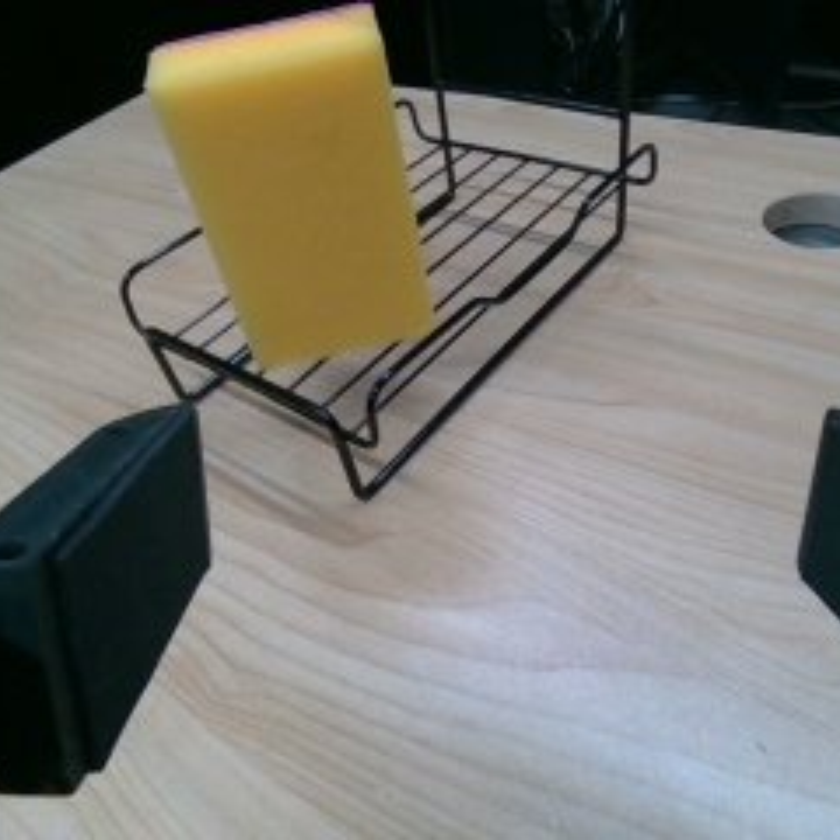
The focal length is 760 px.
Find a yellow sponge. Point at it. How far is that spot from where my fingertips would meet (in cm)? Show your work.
Where the fingertips would meet: pixel (503, 464), depth ~ 11.2 cm
Yellow sponge: pixel (271, 92), depth ~ 21.9 cm
Ahead = object depth - fingertip depth = 21.9 - 11.2 = 10.7 cm
Right of the fingertips ~ -5.9 cm
Down from the fingertips ~ -10.1 cm
Total distance = sqrt(ahead**2 + right**2 + down**2) = sqrt(10.7**2 + (-5.9)**2 + (-10.1)**2) = 15.9 cm
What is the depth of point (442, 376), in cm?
32.4
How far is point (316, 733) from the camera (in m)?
0.221
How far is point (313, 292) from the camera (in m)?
0.265
